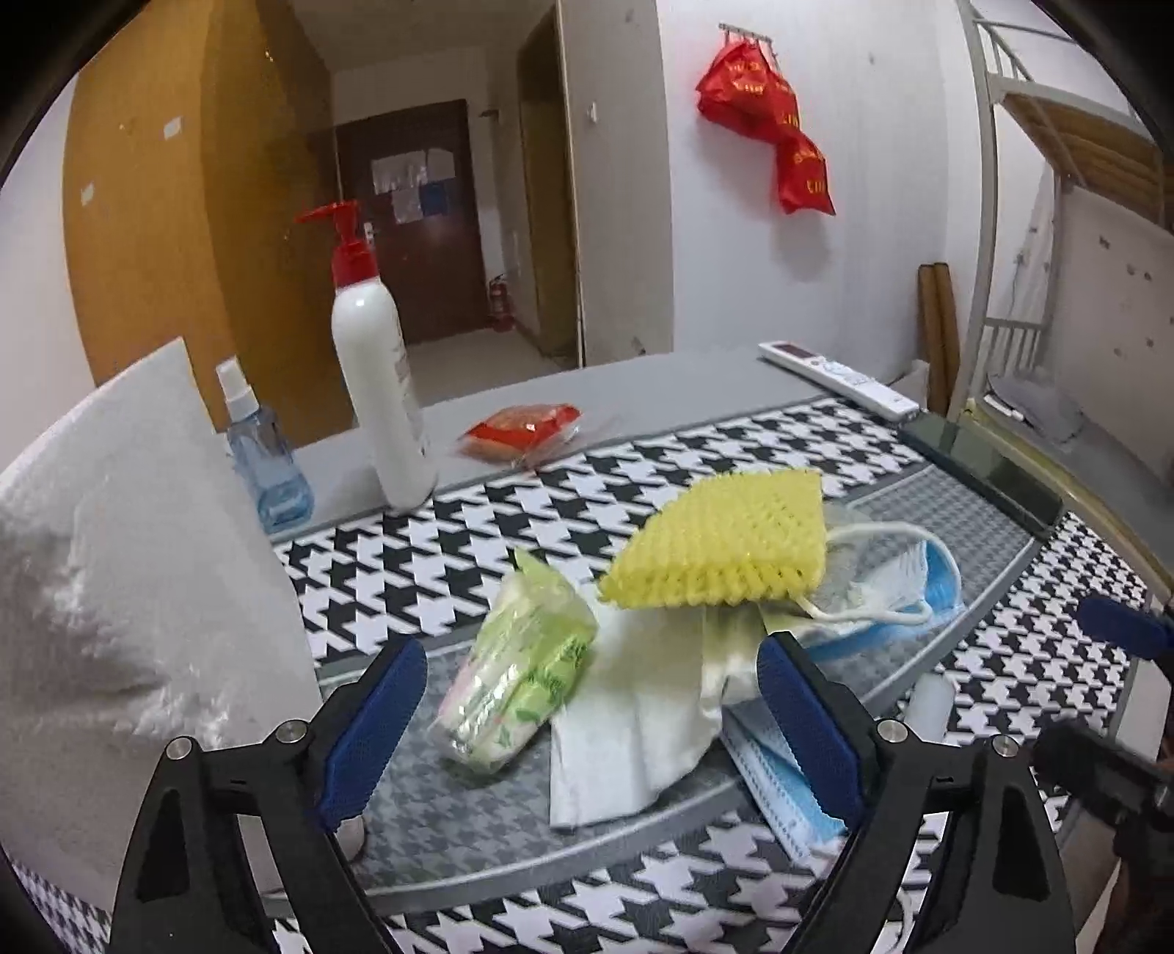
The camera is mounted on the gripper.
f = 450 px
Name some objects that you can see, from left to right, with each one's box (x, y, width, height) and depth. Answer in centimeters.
blue spray bottle: [217, 357, 97, 177], 27.5 cm
white pump bottle: [299, 200, 139, 312], 21.9 cm
green tissue packet: [429, 550, 168, 223], 15.7 cm
red snack packet: [462, 404, 119, 58], 31.0 cm
white cloth: [550, 591, 215, 237], 15.5 cm
yellow sponge: [599, 470, 227, 138], 13.9 cm
blue face mask: [721, 699, 124, 165], 14.5 cm
white remote control: [759, 342, 162, 80], 35.9 cm
red plastic bag: [776, 131, 60, 85], 98.9 cm
blue face mask: [804, 545, 162, 118], 10.2 cm

